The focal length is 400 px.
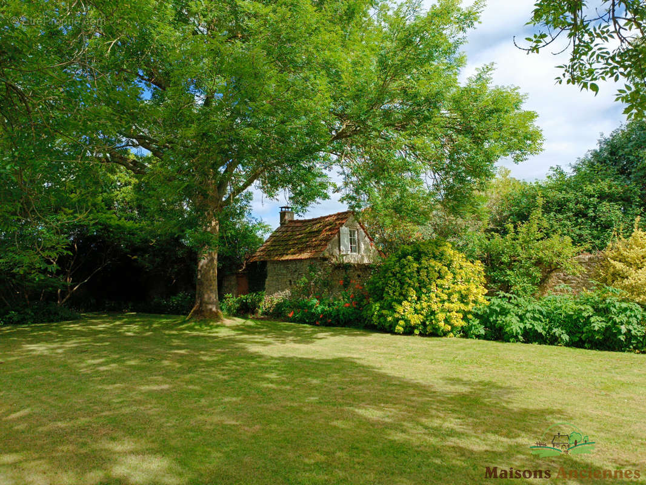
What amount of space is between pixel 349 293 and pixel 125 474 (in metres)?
13.1

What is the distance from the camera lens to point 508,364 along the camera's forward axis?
8055 millimetres

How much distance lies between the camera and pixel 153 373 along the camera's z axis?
721 cm

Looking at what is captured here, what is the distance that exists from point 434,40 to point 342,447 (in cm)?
1083

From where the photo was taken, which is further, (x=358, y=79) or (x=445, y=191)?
(x=445, y=191)

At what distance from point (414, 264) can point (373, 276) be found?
1781 mm

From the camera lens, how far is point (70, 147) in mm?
7426

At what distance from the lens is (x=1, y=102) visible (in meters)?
5.84

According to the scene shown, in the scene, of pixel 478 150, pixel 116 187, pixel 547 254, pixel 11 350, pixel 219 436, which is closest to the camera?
pixel 219 436

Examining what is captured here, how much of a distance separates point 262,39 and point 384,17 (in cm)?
437

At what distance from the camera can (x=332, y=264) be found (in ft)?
58.2

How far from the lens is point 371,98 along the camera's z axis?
11.4 metres

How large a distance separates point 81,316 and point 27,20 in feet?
46.8

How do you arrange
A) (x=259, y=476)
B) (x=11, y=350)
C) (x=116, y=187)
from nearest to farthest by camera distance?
(x=259, y=476) → (x=11, y=350) → (x=116, y=187)

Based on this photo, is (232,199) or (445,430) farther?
(232,199)

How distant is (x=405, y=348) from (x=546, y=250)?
7.82 metres

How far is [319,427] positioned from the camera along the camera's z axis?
180 inches

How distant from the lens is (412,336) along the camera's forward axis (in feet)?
40.5

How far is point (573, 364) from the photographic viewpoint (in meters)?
8.00

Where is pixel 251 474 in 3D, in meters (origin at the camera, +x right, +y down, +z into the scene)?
(-0.63, 2.03, 3.46)

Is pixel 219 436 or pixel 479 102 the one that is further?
pixel 479 102

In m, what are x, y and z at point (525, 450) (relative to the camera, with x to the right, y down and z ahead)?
(2.04, 2.08, 3.98)

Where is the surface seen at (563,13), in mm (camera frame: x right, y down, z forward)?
(2989, -2854, 4926)
